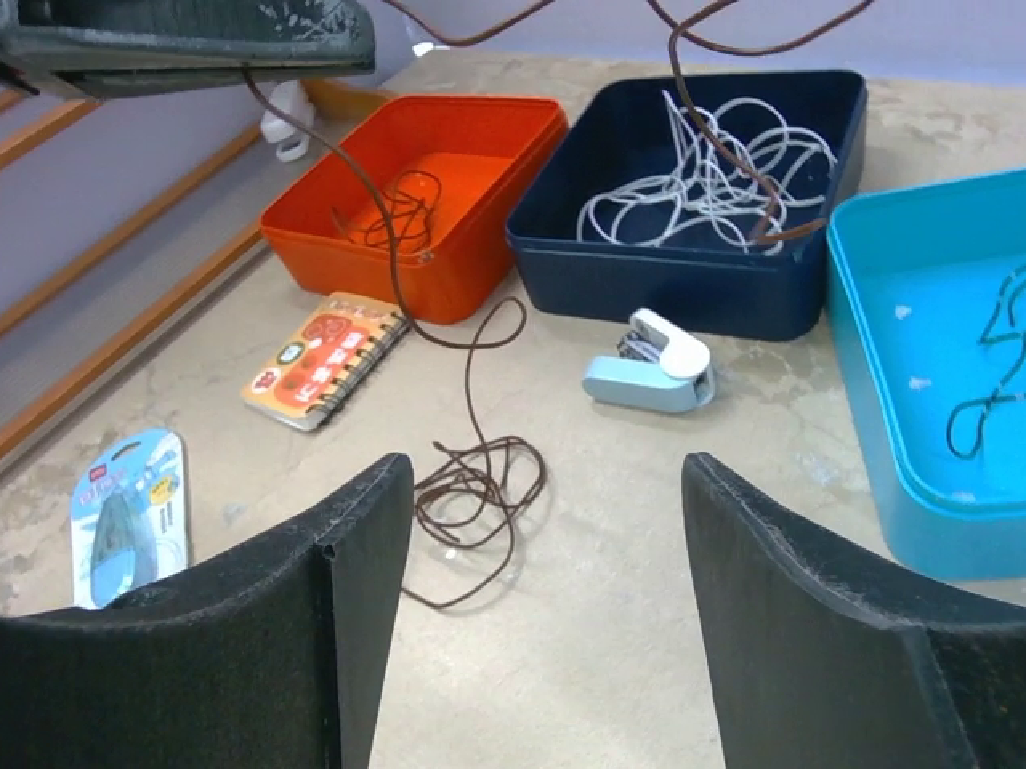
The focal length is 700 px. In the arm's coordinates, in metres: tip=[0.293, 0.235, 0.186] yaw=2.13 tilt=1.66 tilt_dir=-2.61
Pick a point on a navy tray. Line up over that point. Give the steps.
Navy tray: pixel (727, 292)
Spot straight below the gripper: (678, 732)
Error right in the picture ~ 0.059 m
Error up in the picture ~ 0.203 m
Picture right, in the arm's axes = (cos(yaw), sin(yaw)) = (cos(2.13), sin(2.13)) = (-0.531, 0.848)
Picture up, in the arm's axes = (-sin(yaw), cos(yaw)) = (-0.848, -0.531)
Move = error right * picture right + error up * picture up = 0.059 * (-0.531, 0.848) + 0.203 * (-0.848, -0.531) = (-0.203, -0.058) m
Target = tip + move = (0.293, 0.235) + (-0.203, -0.058) = (0.090, 0.177) m
Distance to move = sqrt((-0.203)**2 + (-0.058)**2) = 0.211 m
Lined up already (within 0.02 m)? 0.211 >= 0.02, so no
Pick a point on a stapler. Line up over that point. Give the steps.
Stapler: pixel (661, 375)
Spot straight below the gripper: (678, 732)
Error right in the picture ~ 0.017 m (measured parallel to the ground, though from here the point appears left of the landing spot)
Error up in the picture ~ 0.164 m
Picture right, in the arm's axes = (cos(yaw), sin(yaw)) = (cos(2.13), sin(2.13)) = (-0.531, 0.848)
Picture up, in the arm's axes = (-sin(yaw), cos(yaw)) = (-0.848, -0.531)
Move = error right * picture right + error up * picture up = 0.017 * (-0.531, 0.848) + 0.164 * (-0.848, -0.531) = (-0.148, -0.073) m
Target = tip + move = (0.293, 0.235) + (-0.148, -0.073) = (0.145, 0.162) m
Distance to move = sqrt((-0.148)**2 + (-0.073)**2) = 0.165 m
Lined up already (within 0.02 m)? 0.165 >= 0.02, so no
